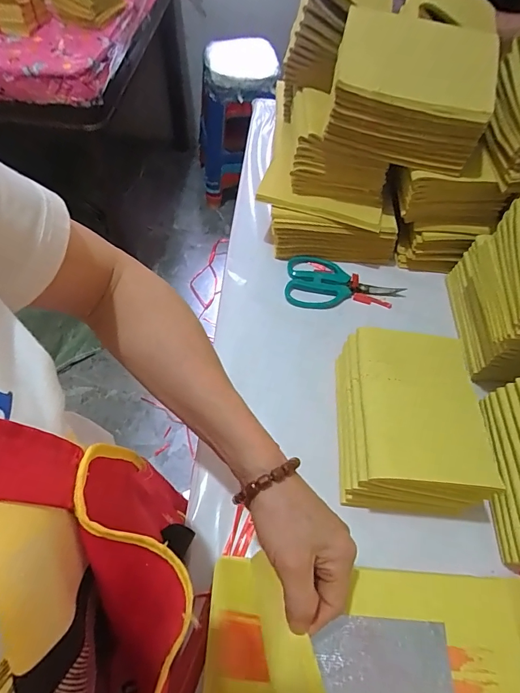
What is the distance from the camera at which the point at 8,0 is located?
3.333ft

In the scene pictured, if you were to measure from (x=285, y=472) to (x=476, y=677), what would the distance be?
20.1 cm

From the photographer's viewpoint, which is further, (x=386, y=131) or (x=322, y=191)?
(x=322, y=191)

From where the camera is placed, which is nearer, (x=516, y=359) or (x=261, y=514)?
(x=261, y=514)

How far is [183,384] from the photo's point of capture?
29.6 cm

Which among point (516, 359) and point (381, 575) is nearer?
point (381, 575)

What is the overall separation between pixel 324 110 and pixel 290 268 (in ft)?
0.73

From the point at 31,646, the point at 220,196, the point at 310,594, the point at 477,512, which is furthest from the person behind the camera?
the point at 220,196

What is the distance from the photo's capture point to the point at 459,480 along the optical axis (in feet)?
1.08

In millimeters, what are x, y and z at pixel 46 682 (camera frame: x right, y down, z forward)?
(-74, 116, 141)

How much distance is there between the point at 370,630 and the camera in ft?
0.97

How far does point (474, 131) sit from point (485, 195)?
0.08 m

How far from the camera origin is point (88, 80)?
3.366 feet

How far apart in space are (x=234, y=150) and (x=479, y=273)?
5.089 ft

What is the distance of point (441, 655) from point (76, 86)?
1275mm

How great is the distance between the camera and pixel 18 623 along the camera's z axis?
130 mm

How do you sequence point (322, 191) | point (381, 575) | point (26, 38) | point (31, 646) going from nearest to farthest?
point (31, 646) < point (381, 575) < point (322, 191) < point (26, 38)

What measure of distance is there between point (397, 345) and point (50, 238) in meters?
0.32

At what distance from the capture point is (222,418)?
286mm

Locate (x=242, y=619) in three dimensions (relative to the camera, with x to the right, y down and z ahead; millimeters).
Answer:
(-13, 195, 291)

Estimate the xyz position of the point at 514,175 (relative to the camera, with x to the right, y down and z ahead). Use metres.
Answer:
(0.276, -0.186, 0.442)

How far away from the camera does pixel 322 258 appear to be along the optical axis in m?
0.56

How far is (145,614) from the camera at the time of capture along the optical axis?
197mm
